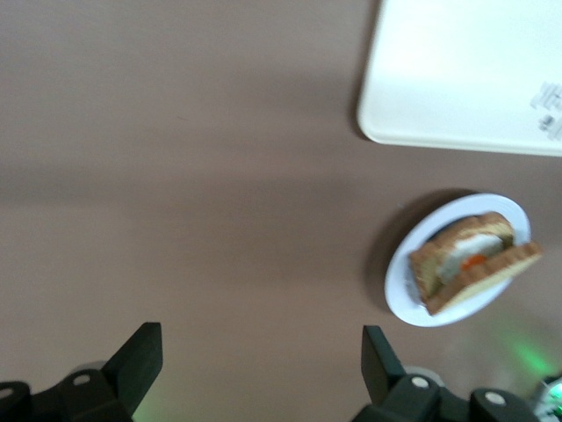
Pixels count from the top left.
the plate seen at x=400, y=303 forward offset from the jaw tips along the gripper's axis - 30.8 centimeters
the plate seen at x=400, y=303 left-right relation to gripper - right
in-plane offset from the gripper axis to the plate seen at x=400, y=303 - right: 17.5 centimeters, down: 9.0 centimeters
